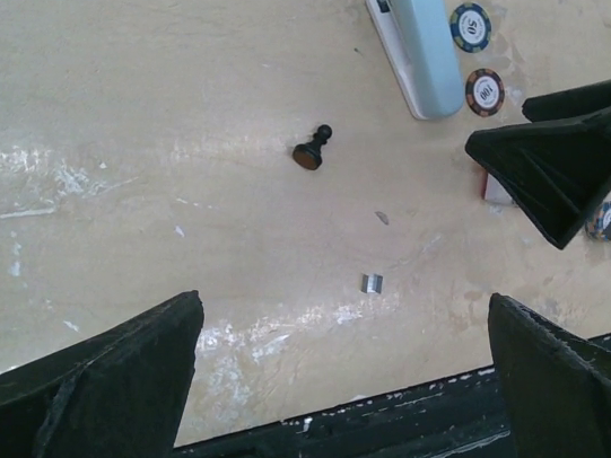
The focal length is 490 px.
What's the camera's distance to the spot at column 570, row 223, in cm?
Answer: 22.8cm
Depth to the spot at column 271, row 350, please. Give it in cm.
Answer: 35.1cm
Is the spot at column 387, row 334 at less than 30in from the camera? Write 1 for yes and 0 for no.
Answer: 1
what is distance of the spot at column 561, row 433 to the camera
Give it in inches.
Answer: 3.4in
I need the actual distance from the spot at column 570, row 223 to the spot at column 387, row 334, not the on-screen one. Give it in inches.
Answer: 7.4in
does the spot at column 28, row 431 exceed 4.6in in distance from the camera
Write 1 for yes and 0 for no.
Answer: 0
